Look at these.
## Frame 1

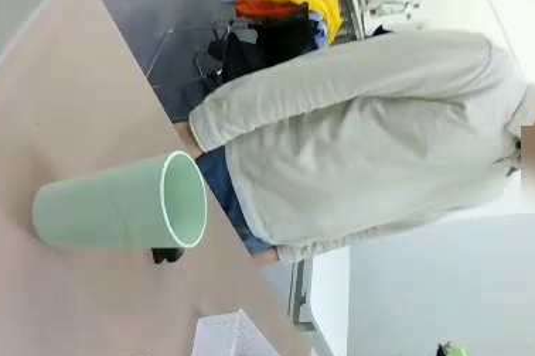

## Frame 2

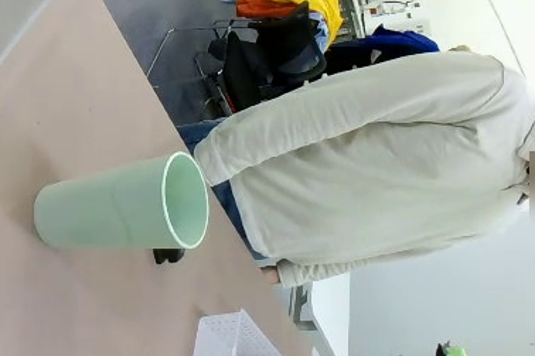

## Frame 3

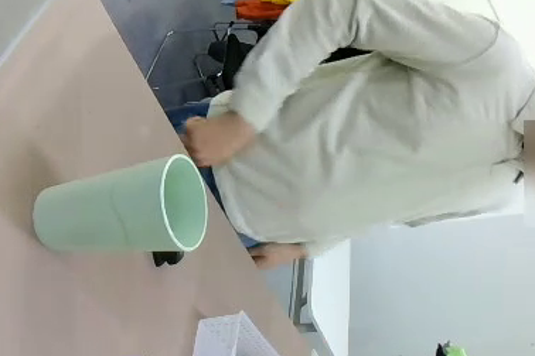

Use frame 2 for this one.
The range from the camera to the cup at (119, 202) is 43.1 cm.
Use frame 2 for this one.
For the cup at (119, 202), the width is 7.3 cm.
